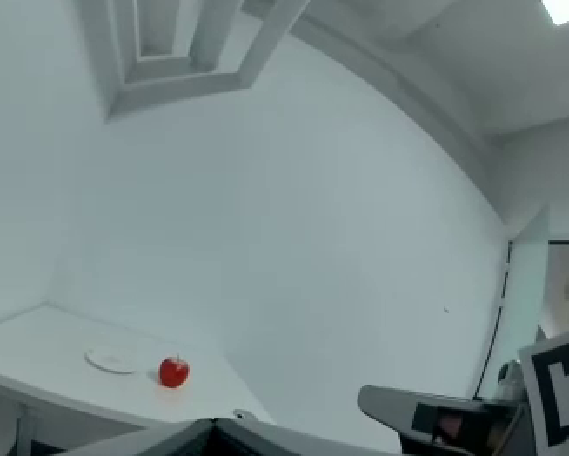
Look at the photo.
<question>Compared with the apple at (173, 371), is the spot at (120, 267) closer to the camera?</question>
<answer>no</answer>
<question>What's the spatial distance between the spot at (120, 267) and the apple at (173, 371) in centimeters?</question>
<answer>about 52.1 centimetres</answer>
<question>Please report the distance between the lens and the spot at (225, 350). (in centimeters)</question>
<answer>about 100.3 centimetres</answer>
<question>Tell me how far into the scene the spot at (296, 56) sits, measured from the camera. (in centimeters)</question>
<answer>about 142.7 centimetres</answer>
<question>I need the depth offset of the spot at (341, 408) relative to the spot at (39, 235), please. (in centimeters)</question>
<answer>about 65.1 centimetres</answer>
